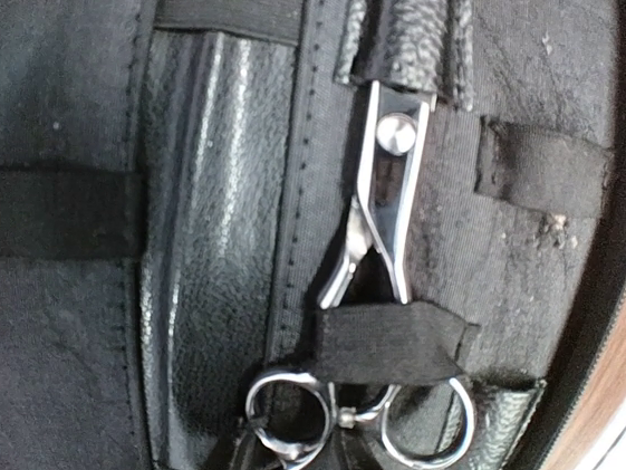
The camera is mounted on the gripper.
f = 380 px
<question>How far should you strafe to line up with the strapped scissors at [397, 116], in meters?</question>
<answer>0.02 m right</answer>
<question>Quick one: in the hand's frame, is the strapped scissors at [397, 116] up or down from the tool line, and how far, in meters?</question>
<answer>0.08 m up</answer>
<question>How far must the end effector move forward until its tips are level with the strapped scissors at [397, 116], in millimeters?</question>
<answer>about 13 mm</answer>
